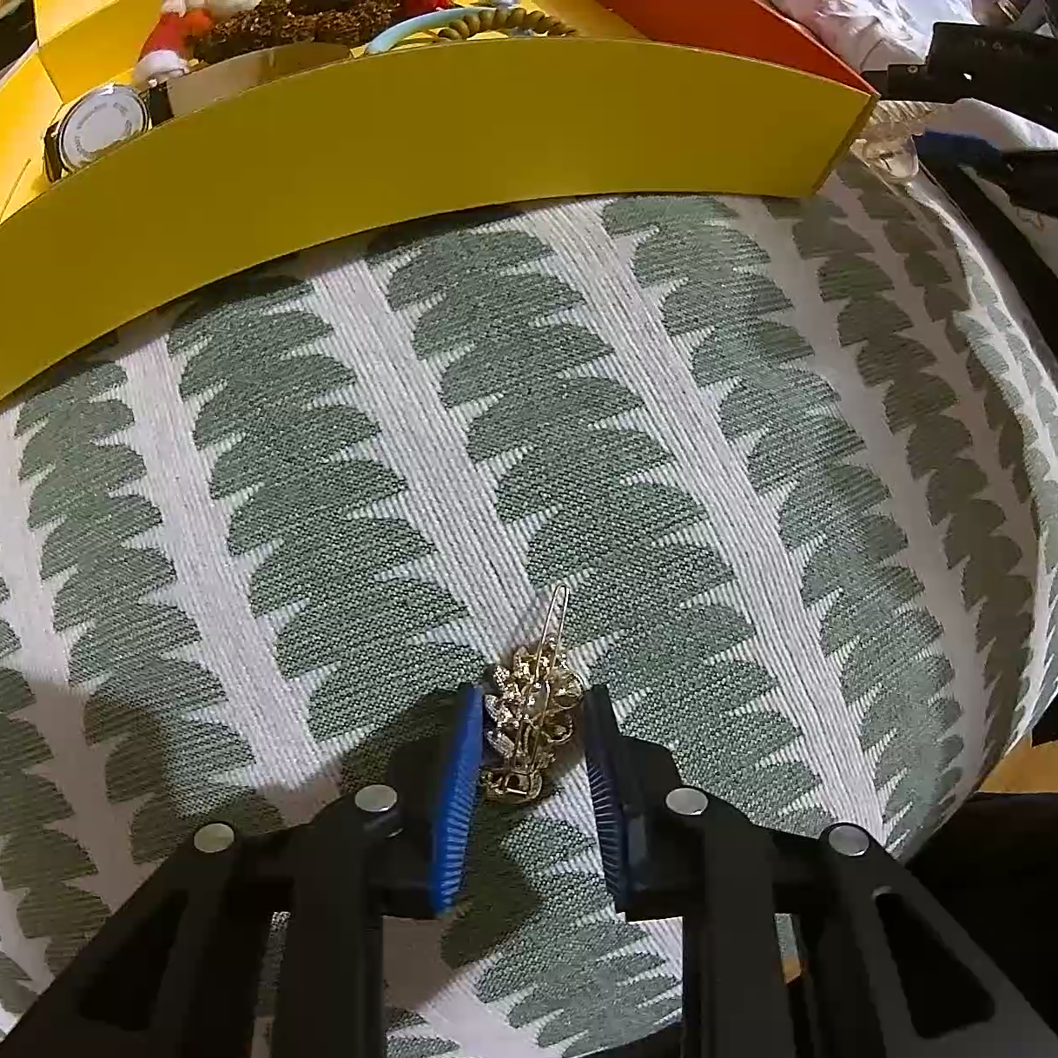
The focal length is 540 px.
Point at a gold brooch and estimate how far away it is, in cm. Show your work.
Position in the image: (529, 730)
Opposite edges: (506, 804), (562, 583)
Apparent size = √((562 - 506)² + (804 - 583)²) = 228 px
True size ≈ 4.7 cm
Distance = focal length × true size / apparent size = 540 × 4.7 / 228 = 11.1 cm
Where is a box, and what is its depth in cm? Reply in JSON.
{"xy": [366, 165], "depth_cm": 9.8}
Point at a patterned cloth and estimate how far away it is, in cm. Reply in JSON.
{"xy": [314, 452], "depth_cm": 10.5}
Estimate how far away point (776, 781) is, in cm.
10.8
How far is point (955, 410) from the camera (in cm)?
12.8
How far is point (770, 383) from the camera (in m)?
0.118
